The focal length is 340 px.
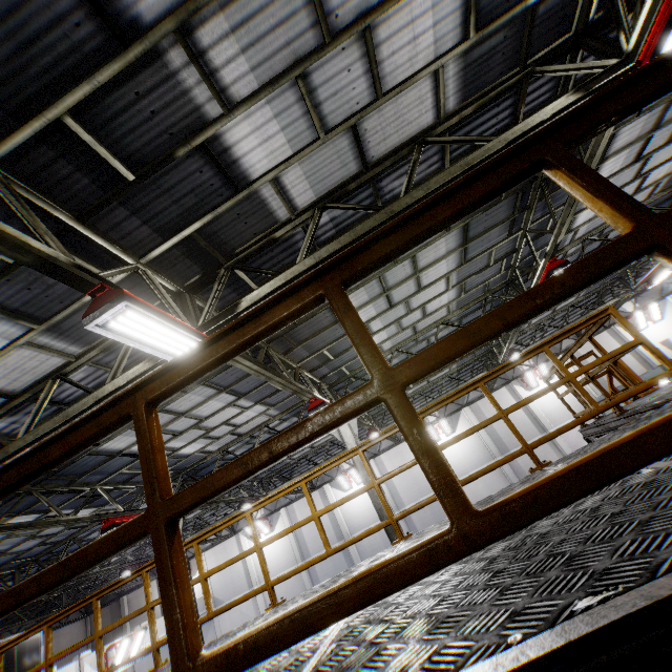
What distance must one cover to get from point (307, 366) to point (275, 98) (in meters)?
7.60

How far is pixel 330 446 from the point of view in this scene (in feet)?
70.0

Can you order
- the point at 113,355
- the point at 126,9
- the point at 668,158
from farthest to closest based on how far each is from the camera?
the point at 668,158, the point at 113,355, the point at 126,9

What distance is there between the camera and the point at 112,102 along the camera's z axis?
11.6ft

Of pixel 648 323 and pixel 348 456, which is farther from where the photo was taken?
pixel 648 323

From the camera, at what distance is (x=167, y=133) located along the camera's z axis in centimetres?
399

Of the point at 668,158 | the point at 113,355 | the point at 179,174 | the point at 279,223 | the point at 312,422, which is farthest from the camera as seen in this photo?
the point at 668,158

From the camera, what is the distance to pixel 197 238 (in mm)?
5211

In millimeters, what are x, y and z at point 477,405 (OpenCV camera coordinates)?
(10409, 5147, 24766)

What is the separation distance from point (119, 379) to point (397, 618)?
5.65m

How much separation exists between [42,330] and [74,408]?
1.40 meters

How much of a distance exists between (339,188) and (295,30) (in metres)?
2.15

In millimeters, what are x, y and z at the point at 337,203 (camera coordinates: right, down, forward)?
(26, -2159, 5461)

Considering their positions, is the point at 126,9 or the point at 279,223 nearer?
the point at 126,9

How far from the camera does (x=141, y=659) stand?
26.0 metres

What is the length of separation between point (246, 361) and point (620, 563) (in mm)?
6141

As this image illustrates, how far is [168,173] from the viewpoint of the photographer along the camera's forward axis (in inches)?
171

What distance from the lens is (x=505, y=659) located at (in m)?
0.86

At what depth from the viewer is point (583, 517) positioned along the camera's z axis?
5.26 feet

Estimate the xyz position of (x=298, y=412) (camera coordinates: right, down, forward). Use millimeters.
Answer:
(-1512, 3089, 13633)

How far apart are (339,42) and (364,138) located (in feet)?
4.37

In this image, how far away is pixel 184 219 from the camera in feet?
16.2

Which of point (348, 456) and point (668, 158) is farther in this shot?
point (668, 158)
